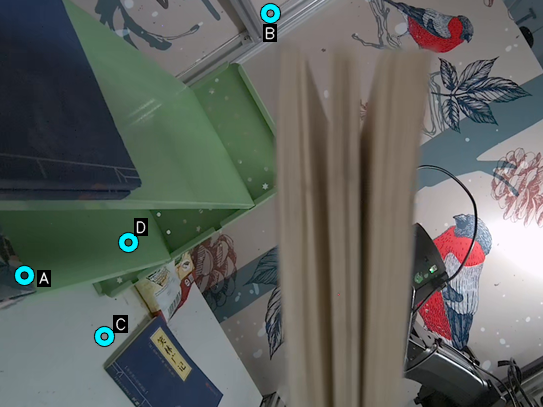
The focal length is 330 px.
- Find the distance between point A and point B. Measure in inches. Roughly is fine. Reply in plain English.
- The actual distance between point A and point B is close to 28 inches.
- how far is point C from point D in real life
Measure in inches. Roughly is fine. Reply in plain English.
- Going straight from point D to point C covers 6 inches.
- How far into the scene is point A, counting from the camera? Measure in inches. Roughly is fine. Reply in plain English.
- The depth of point A is 12 inches.
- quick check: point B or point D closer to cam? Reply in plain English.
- Comparing how far point B and point D are from the camera, the nearer is point D.
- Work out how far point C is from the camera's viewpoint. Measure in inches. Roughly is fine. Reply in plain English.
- Point C is at a depth of 22 inches.
